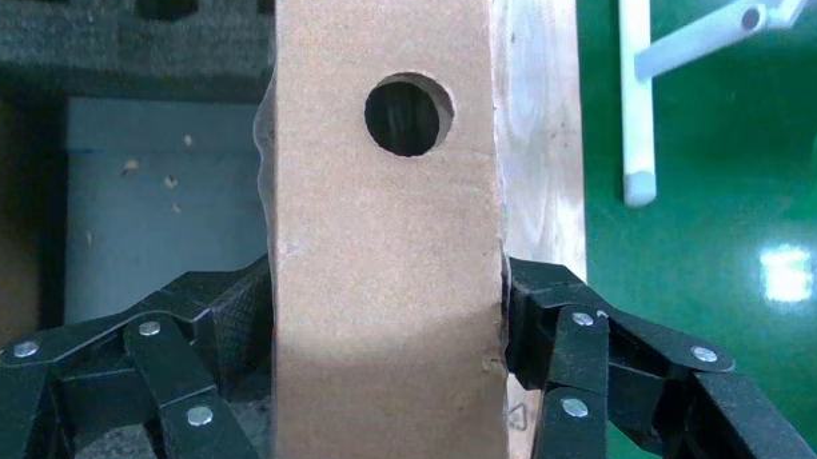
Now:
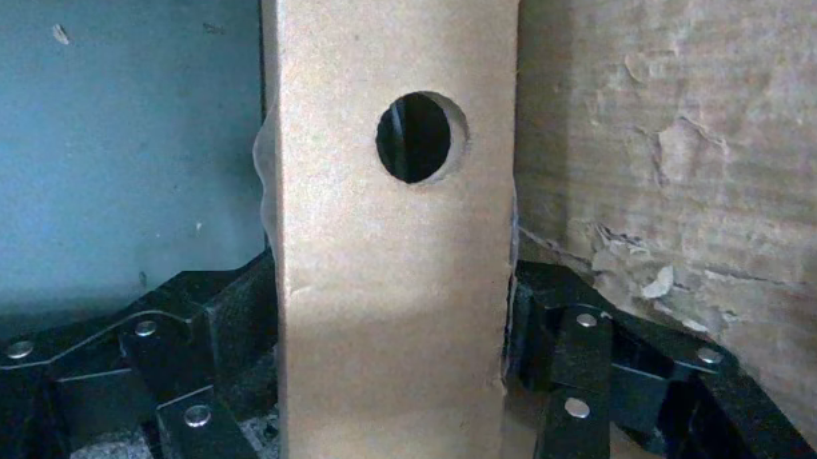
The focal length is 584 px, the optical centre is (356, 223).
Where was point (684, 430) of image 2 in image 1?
on the gripper
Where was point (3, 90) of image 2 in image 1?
[144, 234]
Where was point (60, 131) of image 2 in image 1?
[170, 256]
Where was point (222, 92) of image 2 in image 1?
[255, 238]
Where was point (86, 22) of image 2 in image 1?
[189, 201]
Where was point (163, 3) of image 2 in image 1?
[228, 193]
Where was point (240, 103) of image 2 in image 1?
[264, 244]
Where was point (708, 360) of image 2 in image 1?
on the gripper
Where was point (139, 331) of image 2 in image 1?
on the gripper
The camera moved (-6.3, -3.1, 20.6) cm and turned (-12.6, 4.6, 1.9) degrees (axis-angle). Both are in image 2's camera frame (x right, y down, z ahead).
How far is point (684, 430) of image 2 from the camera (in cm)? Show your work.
Same point in image 1: it moves with the camera, so can't triangulate
Depth by eye ≈ 10.1 cm
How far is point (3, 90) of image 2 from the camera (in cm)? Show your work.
Same point in image 1: (144, 234)
Lens distortion: small
Corrected for the turn = (144, 234) rotated by (12.6, -4.6, -1.9) degrees = (83, 110)
Disparity in x = 83 − 3 = 80 px
Pixels from centre = 83 − 356 = -273 px
Depth = (focal length × move right − pixels from centre × move ahead) / disparity = (584 × (-6.3) − (-273) × 20.6) / 80 = (-3679.2 − (-5623.8)) / 80 = 1944.6 / 80 = 24.3 cm
